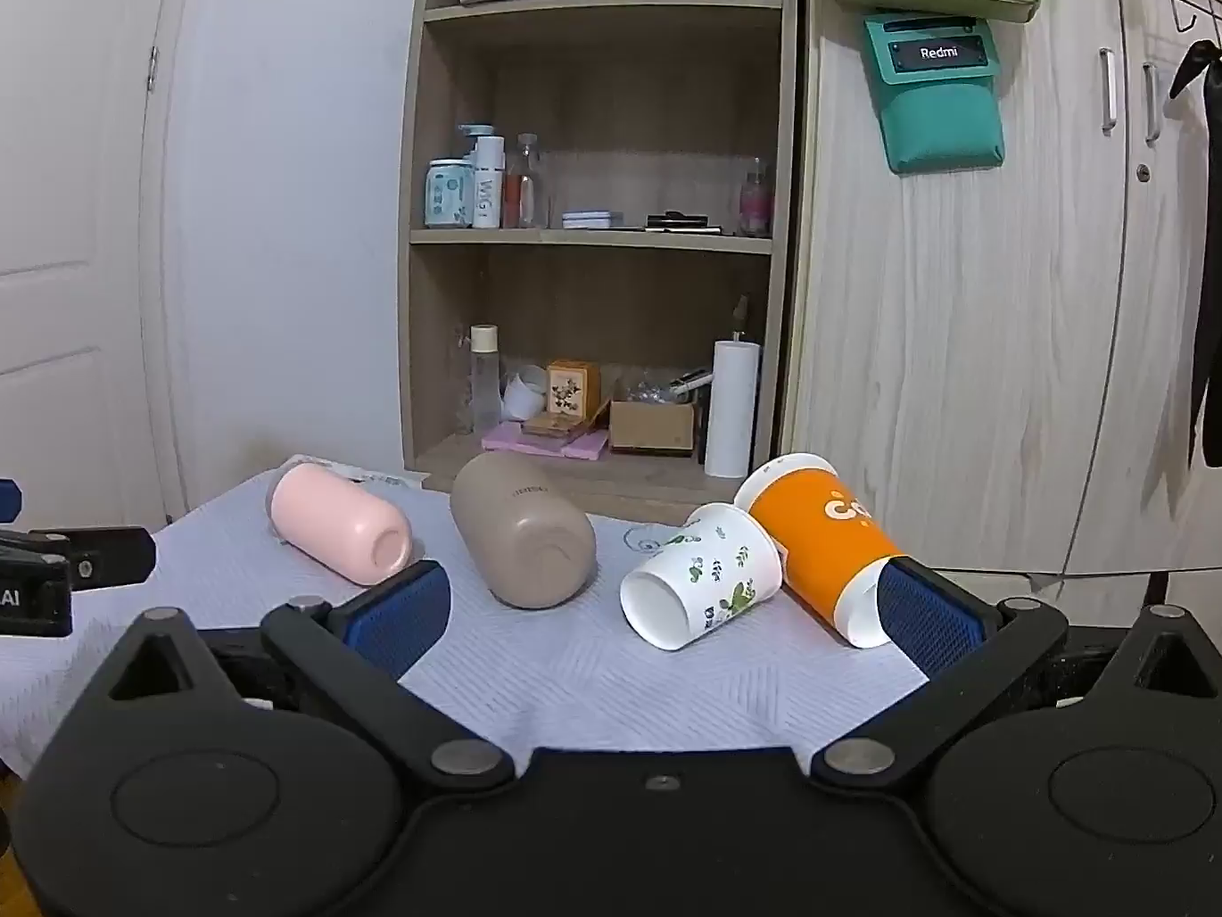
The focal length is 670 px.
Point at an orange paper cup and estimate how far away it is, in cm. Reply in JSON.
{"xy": [826, 547], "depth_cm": 39.4}
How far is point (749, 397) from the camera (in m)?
0.853
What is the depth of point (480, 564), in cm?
40.2
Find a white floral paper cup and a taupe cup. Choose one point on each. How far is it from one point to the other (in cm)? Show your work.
White floral paper cup: at (701, 575), depth ≈ 36.6 cm
Taupe cup: at (524, 531), depth ≈ 38.1 cm
Offset across the image ≈ 10.5 cm
Depth offset = 38.1 - 36.6 = 1.5 cm
Straight-line distance = √(offset across the image² + depth offset²) = √(10.5² + 1.5²) = 10.6 cm
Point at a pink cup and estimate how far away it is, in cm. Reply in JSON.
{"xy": [342, 524], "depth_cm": 39.4}
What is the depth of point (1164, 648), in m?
0.068
